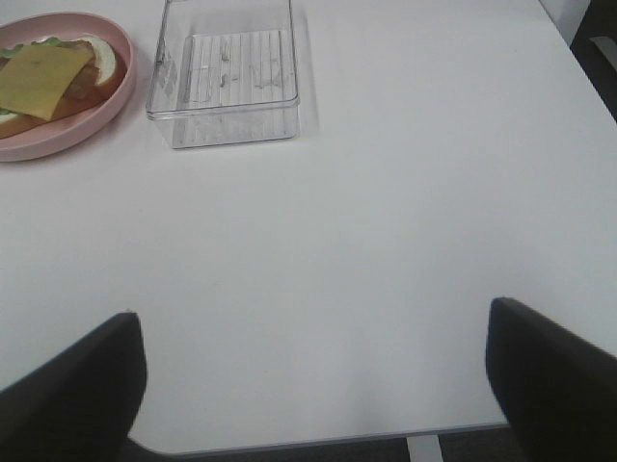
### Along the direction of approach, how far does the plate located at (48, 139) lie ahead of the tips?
33 cm

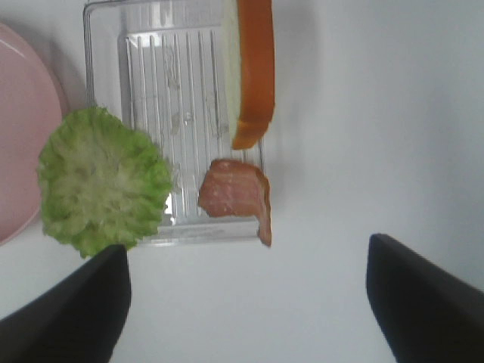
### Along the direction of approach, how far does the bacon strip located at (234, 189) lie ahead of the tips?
19 cm

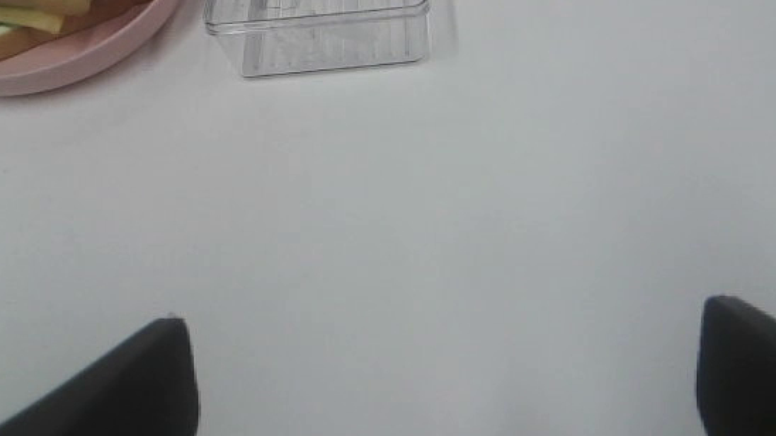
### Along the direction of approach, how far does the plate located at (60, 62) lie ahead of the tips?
33 cm

